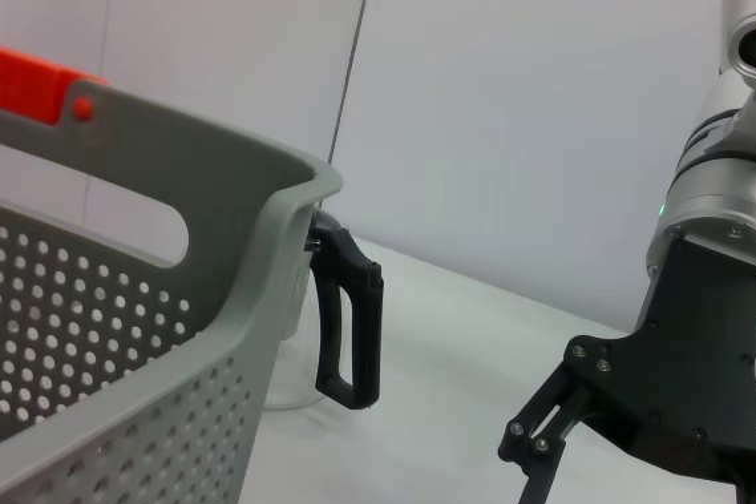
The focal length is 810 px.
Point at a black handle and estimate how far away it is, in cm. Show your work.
Pixel: (338, 265)
Edge pixels: (344, 229), (354, 408)
Size in the image = sqrt((354 - 344)**2 + (408 - 229)**2) = 179 px
Real size ~ 10.9 cm
Distance = focal length * real size / size in the image = 810 * 10.9 / 179 = 49.3 cm
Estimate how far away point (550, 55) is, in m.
0.80
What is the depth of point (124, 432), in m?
0.20
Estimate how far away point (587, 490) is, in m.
0.53
